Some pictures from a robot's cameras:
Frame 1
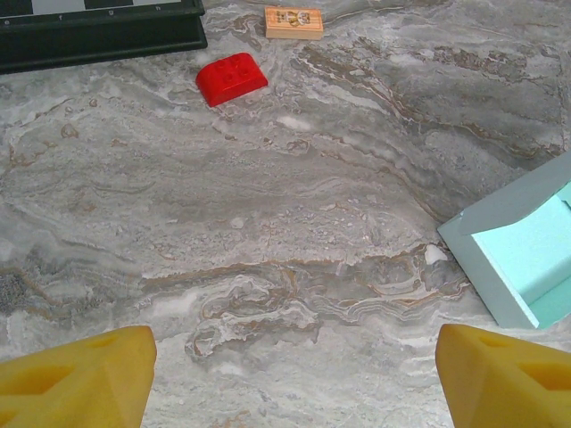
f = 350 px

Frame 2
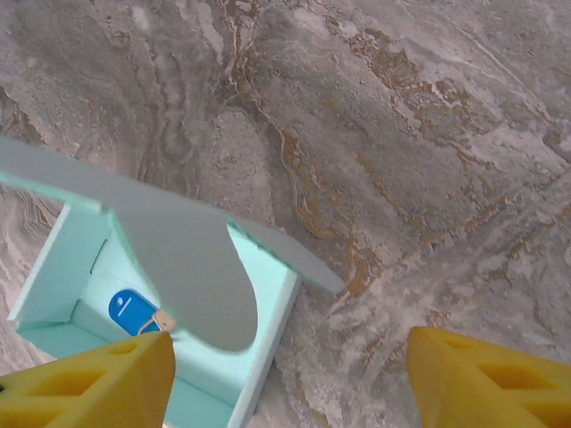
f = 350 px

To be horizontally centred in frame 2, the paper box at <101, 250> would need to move right.
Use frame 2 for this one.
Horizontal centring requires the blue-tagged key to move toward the right.
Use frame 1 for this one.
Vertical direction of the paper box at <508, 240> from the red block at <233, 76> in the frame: down
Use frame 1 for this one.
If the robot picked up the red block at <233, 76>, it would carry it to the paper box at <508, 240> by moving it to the right in the frame.
